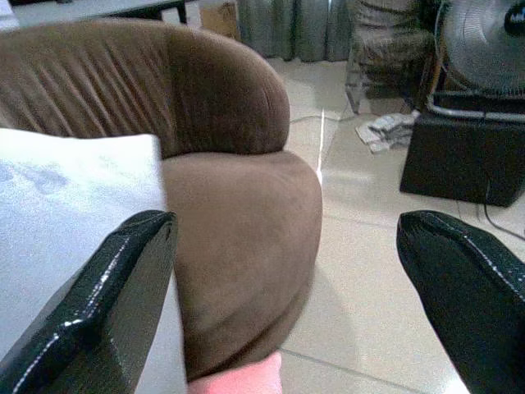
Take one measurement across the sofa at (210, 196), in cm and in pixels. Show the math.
Actual span ≈ 89.4 cm
Opposite edges: (82, 23), (298, 316)
Span in pixels = √((298 - 82)² + (316 - 23)²) = 364 px
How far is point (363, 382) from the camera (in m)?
0.752
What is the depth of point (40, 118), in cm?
72.2
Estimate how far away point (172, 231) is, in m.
0.101
